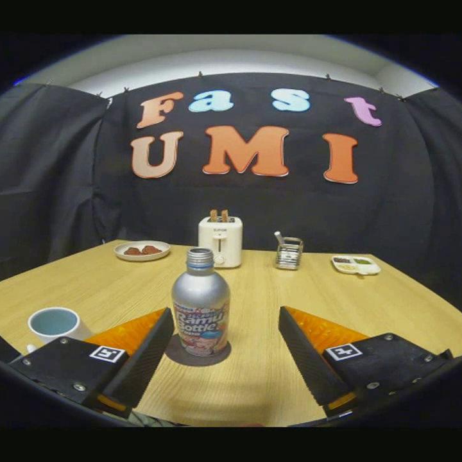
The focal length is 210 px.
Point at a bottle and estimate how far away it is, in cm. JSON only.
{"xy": [201, 294], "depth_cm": 20.6}
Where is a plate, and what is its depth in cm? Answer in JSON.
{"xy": [360, 265], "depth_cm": 60.2}
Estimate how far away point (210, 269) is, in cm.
21.9
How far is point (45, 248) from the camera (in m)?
0.773
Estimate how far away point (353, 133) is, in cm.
66.3
